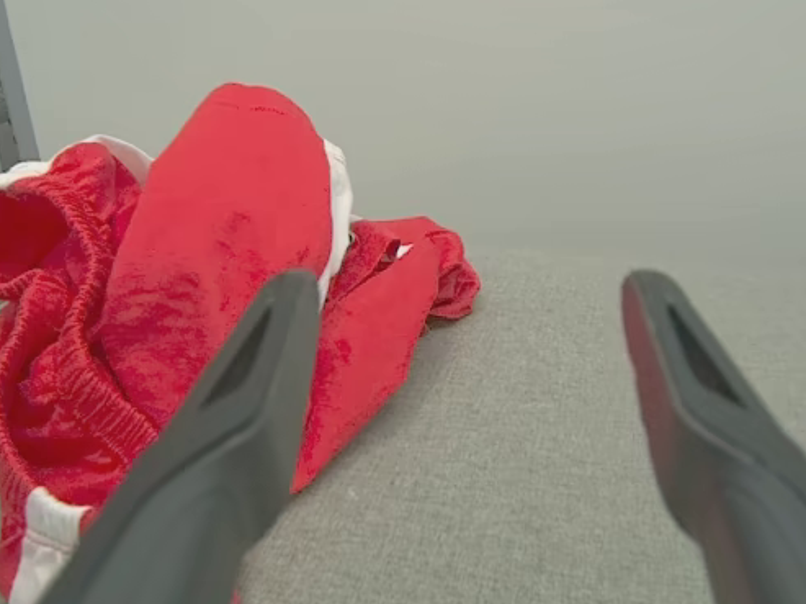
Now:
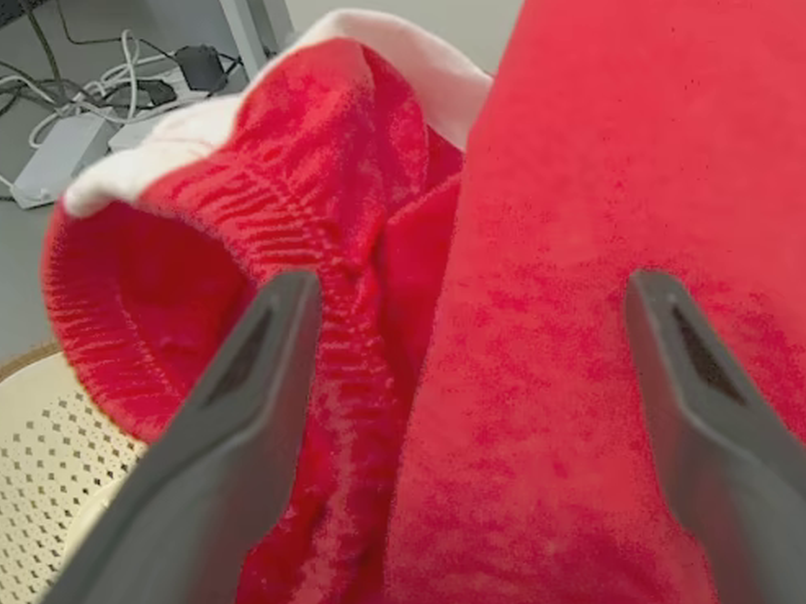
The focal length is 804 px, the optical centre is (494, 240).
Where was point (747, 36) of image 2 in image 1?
[281, 129]
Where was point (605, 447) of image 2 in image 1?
[206, 239]
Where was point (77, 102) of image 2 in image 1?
out of view
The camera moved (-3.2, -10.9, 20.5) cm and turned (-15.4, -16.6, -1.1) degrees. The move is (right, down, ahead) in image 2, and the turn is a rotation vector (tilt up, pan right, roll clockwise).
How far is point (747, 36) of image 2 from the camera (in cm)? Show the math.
Same point in image 1: (281, 129)
Lens distortion: small
Corrected for the turn = (281, 129) rotated by (15.4, 16.6, 1.1) degrees = (518, -101)
Shift in x = 518 − 747 = -229 px
Pixels from centre = 518 − 494 = 24 px
Depth = (focal length × move right − pixels from centre × move ahead) / shift = (804 × (-3.2) − 24 × 20.5) / (-229) = (-2572.8 − 492) / (-229) = -3064.8 / (-229) = 13.4 cm
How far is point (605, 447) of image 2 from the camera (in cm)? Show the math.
Same point in image 1: (206, 239)
Lens distortion: small
Corrected for the turn = (206, 239) rotated by (15.4, 16.6, 1.1) degrees = (448, 19)
Shift in y = 19 − 447 = -428 px
Pixels from centre = 19 − 240 = -221 px
Depth = (focal length × move down − pixels from centre × move ahead) / shift = (804 × (-10.9) − (-221) × 20.5) / (-428) = (-8763.6 − (-4530.5)) / (-428) = -4233.1 / (-428) = 9.9 cm
